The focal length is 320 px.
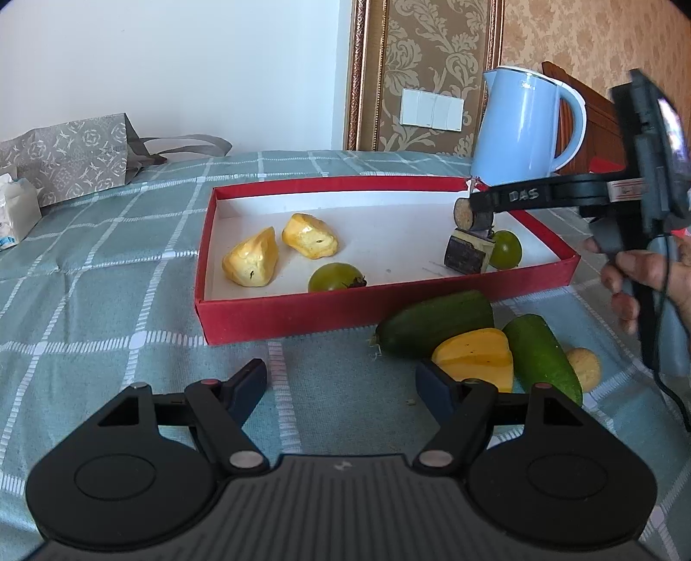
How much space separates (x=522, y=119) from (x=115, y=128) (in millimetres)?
662

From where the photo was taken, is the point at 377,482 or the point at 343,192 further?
the point at 343,192

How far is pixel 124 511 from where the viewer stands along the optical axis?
3.7 cm

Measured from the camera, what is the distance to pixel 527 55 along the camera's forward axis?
2.213 ft

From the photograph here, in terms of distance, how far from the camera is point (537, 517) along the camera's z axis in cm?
3.8

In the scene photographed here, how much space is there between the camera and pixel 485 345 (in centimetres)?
16.0

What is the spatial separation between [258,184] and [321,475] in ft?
1.009

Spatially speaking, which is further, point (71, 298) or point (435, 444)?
point (71, 298)

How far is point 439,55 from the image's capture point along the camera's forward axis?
1.980 feet

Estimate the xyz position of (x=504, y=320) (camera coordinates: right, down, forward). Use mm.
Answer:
(121, 24, 218)

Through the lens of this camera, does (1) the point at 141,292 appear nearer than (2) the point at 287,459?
No

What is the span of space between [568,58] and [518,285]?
3.703 feet

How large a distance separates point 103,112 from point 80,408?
2.529ft

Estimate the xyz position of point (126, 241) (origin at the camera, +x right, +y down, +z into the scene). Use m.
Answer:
(-0.219, -0.048, 0.275)

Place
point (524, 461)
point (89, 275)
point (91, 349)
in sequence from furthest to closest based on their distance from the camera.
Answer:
point (89, 275) > point (91, 349) > point (524, 461)

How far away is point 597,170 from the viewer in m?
0.580

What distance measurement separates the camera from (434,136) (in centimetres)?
72.8

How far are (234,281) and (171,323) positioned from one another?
2.21 inches

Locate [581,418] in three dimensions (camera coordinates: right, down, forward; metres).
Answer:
(0.065, 0.036, 0.064)

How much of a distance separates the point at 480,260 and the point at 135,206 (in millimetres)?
400

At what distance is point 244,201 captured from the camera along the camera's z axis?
12.40 inches

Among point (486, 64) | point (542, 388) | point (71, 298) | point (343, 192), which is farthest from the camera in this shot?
point (486, 64)

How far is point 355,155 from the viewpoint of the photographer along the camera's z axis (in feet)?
1.971
